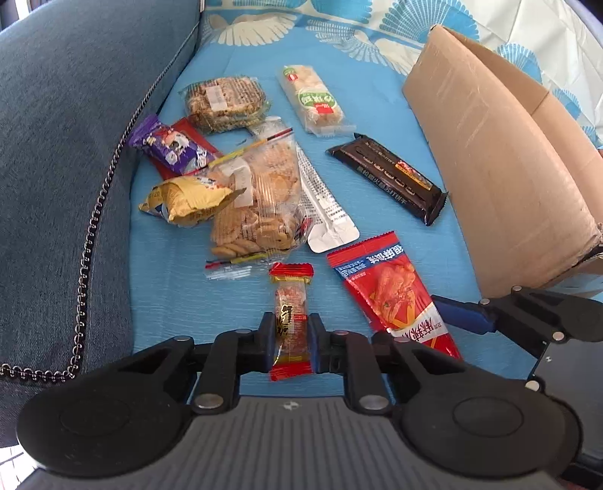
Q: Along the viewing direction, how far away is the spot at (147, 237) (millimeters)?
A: 193 mm
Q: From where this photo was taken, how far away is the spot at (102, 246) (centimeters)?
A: 15.3 cm
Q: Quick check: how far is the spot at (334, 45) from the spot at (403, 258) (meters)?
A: 0.420 m
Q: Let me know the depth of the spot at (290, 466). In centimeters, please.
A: 4.1 cm
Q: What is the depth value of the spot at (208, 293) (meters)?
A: 0.179 m
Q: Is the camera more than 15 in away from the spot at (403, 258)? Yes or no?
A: no
